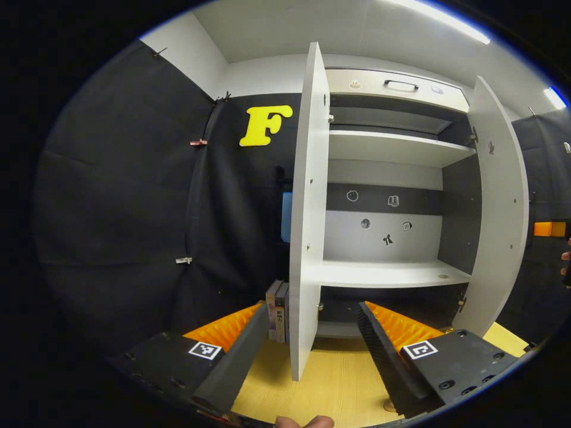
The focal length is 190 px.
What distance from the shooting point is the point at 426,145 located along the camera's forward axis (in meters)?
0.43

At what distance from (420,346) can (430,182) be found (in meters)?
0.82

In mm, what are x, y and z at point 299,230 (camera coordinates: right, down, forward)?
(15, 22, 212)

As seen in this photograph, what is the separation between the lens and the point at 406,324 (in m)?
0.09

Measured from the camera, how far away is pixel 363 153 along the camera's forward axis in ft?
2.00

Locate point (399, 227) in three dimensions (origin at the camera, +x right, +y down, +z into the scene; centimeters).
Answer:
(46.0, 6.4, 66.7)

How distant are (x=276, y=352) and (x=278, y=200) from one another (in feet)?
2.44

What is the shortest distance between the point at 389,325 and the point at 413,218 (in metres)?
0.72

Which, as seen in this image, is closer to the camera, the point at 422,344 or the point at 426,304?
the point at 422,344

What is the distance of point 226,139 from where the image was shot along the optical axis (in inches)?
36.03

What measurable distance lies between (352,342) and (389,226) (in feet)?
1.80

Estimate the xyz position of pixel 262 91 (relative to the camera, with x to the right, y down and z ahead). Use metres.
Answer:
(-0.182, -0.870, 0.966)

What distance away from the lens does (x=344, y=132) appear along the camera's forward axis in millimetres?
471

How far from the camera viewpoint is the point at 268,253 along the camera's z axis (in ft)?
2.83

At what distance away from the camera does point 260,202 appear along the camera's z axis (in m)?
0.88

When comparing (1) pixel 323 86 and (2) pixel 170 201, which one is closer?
(1) pixel 323 86

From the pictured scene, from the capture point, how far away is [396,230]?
67.1cm

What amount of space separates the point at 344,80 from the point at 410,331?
67.5cm

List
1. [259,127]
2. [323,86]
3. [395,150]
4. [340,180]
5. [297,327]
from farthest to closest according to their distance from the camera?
[259,127], [340,180], [395,150], [323,86], [297,327]

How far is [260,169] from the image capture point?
0.89 metres

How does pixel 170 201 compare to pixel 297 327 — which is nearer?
pixel 297 327

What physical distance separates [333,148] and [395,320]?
2.008 ft

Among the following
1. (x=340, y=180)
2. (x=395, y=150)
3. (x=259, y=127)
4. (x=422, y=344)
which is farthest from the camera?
(x=259, y=127)
